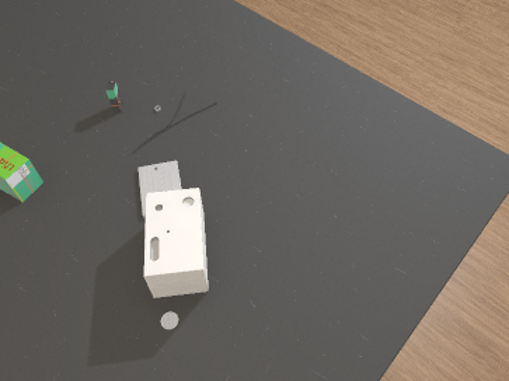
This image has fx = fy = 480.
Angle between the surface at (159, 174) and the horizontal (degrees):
0
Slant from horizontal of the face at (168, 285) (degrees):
90
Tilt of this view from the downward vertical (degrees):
33
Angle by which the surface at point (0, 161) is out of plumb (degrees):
90
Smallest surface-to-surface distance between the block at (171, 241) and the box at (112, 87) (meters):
0.24
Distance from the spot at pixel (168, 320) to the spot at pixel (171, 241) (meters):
0.11
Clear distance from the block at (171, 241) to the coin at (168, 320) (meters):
0.02
